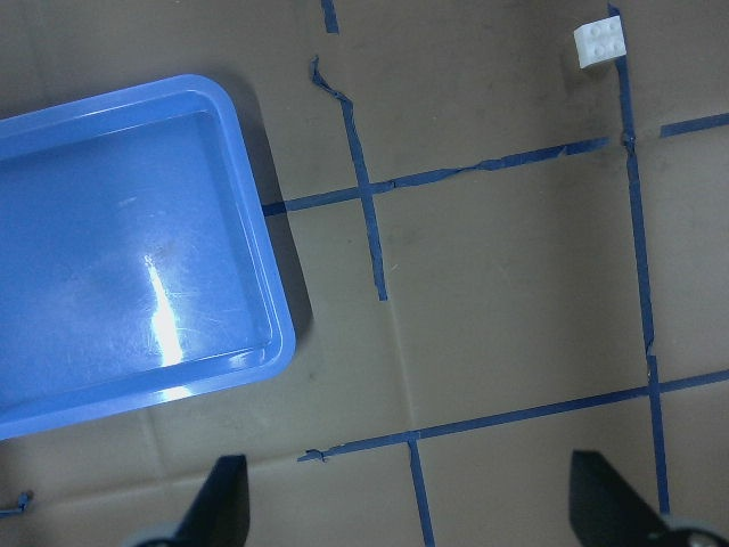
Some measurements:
> What's the z-distance of the surface at [636, 476] from the camera? In metres, please.
0.524 m
> What is the distance between the camera and the surface at [494, 209]? In metres, please.
0.474 m
> Estimate how far from the lens the surface at [157, 389] is. In metres, please.
0.472 m
> Tell me how far it is between the surface at [494, 209] and the surface at [355, 356]. In metres, please.
0.187 m
> Tell me the distance from the viewpoint to the surface at [105, 284]. In metres, please.
0.480 m
> Give the depth of the surface at [25, 165] relative to the camera. In metres, please.
0.460 m
